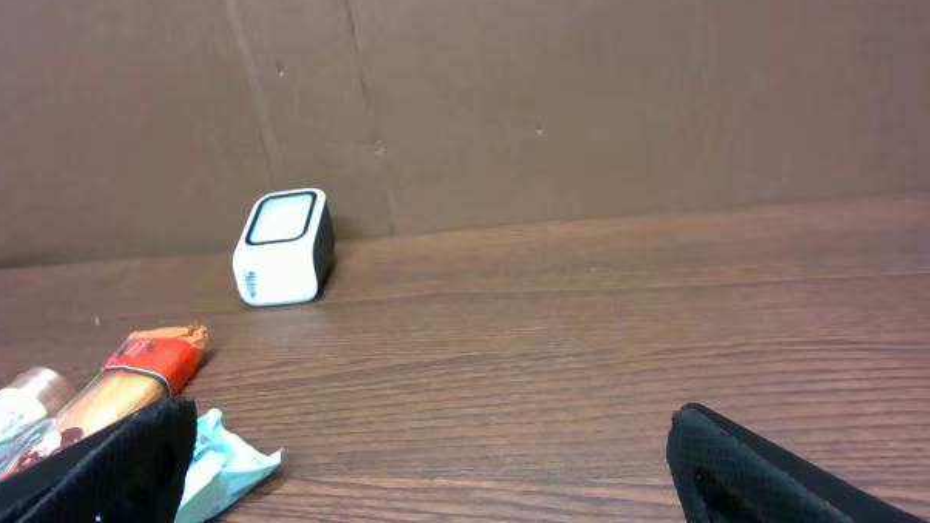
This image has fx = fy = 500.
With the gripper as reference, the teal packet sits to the left.
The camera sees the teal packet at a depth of 30.1 centimeters.
